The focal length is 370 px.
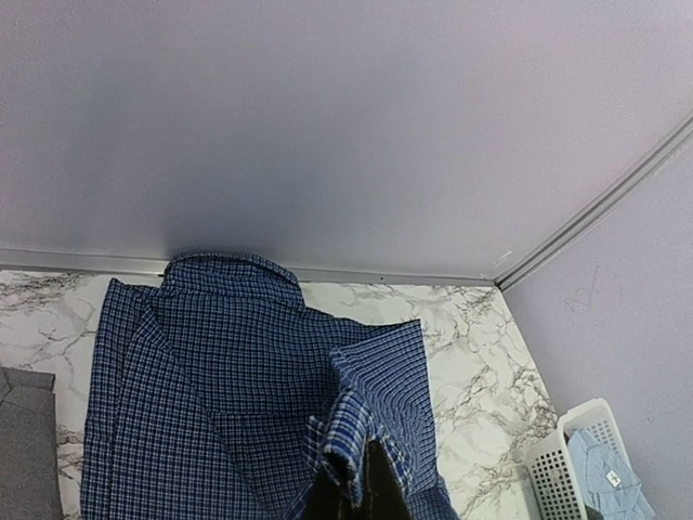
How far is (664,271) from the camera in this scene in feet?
1.801

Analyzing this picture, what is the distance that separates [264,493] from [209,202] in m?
0.315

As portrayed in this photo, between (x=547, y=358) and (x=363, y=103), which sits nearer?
(x=363, y=103)

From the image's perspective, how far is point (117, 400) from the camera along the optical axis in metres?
0.279

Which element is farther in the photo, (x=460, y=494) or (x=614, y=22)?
(x=460, y=494)

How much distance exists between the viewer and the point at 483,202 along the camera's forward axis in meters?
0.536

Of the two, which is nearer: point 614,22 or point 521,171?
point 614,22

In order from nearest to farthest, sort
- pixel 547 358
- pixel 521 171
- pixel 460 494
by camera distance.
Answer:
pixel 460 494 < pixel 521 171 < pixel 547 358

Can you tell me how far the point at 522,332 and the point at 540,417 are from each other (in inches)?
9.47

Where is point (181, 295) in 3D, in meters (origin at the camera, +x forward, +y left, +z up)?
(0.384, 0.195, -0.032)

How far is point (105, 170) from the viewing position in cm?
28.9

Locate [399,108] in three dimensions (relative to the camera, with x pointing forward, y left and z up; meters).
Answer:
(0.343, -0.046, 0.160)

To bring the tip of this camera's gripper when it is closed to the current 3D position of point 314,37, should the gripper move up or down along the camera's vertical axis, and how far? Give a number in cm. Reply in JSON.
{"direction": "up", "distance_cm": 23.9}

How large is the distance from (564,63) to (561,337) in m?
0.608

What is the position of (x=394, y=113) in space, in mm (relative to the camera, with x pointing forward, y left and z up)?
(348, -42, 156)

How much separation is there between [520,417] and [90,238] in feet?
2.408

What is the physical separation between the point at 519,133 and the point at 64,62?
1.634 ft

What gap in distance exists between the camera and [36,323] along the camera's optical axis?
0.925ft

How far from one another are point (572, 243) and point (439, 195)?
0.450 metres

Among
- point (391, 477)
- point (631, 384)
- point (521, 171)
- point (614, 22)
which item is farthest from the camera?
point (631, 384)

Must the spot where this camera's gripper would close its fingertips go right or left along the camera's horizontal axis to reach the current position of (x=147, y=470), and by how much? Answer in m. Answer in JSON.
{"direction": "left", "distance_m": 0.188}

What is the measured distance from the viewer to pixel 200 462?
29.1 centimetres

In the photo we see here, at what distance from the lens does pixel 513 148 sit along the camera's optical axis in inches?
17.55

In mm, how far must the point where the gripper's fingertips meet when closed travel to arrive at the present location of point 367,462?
16

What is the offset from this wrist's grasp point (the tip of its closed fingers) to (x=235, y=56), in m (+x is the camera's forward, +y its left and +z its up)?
(0.155, 0.095, 0.221)

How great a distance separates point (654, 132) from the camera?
500 mm

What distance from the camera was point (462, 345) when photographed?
623 millimetres
